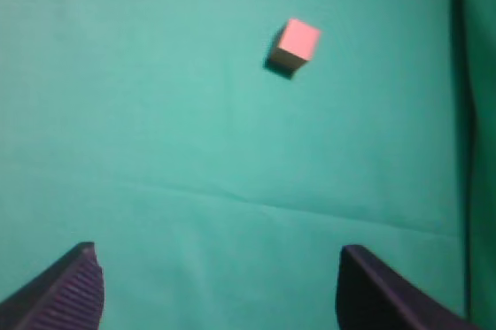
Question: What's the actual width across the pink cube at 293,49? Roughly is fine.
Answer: For the pink cube at 293,49, the width is 3 cm.

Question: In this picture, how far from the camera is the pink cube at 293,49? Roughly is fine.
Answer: From where the picture was taken, the pink cube at 293,49 is about 38 cm away.

